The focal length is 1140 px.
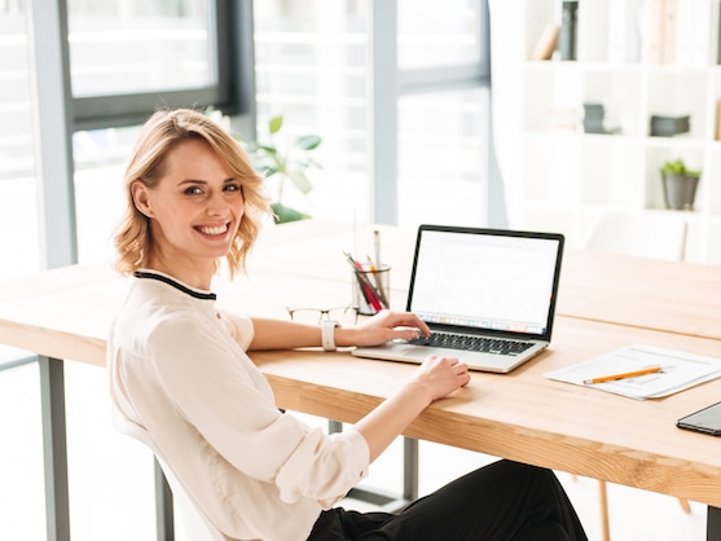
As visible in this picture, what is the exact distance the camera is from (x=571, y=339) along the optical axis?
2.28 metres

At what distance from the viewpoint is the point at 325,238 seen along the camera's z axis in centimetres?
340

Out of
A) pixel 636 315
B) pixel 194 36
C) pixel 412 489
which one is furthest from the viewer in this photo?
pixel 194 36

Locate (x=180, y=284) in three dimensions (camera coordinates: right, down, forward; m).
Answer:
(-0.29, 0.02, 1.84)

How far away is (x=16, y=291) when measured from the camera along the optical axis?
2.75m

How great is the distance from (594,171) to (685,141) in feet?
1.91

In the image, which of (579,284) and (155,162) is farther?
(579,284)

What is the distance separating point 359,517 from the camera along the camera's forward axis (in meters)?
2.02

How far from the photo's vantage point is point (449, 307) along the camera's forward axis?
7.54 ft

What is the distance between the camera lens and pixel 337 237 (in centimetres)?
342

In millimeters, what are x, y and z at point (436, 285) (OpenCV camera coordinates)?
(156, 30, 2320)

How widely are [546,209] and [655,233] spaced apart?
2339 mm

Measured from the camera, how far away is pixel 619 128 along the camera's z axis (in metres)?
5.59

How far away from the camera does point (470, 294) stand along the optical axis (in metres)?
2.29

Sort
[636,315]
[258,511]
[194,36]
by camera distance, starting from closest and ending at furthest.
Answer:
[258,511]
[636,315]
[194,36]

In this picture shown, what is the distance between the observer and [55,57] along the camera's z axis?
14.3ft

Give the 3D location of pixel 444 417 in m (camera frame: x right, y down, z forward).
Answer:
(0.14, 0.24, 1.86)

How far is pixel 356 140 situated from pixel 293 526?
4240 mm

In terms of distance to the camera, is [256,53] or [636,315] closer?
[636,315]

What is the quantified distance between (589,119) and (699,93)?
0.53 meters

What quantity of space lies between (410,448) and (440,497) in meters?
1.31

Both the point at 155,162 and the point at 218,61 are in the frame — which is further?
the point at 218,61

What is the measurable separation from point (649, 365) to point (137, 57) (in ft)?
11.2
